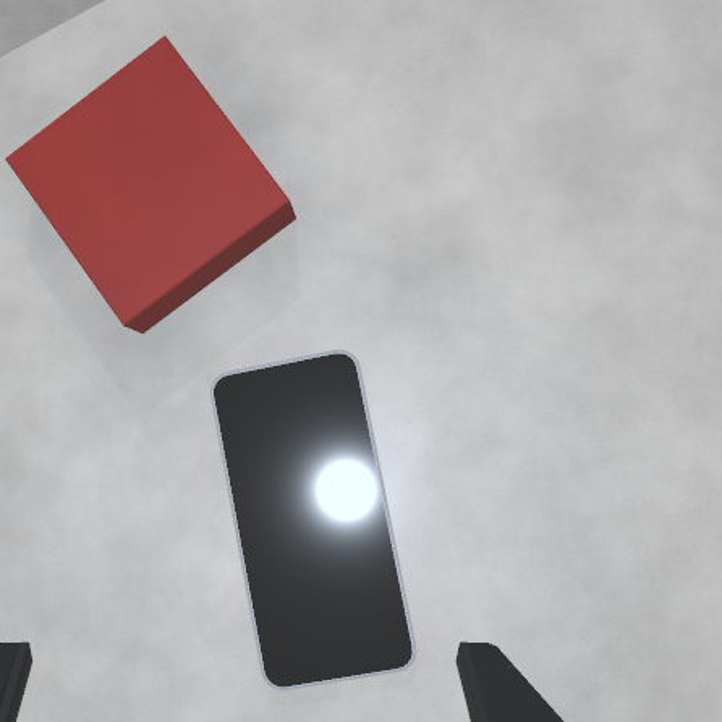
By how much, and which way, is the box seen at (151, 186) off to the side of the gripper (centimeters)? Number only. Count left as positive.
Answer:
+4.8
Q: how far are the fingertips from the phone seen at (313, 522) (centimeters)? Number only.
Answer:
27.2
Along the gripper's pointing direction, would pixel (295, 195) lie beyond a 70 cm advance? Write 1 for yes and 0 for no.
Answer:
0
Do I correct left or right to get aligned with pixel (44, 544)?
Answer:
left
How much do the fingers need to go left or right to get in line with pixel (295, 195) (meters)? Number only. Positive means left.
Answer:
-0.020
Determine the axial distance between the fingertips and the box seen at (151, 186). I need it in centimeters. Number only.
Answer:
29.2
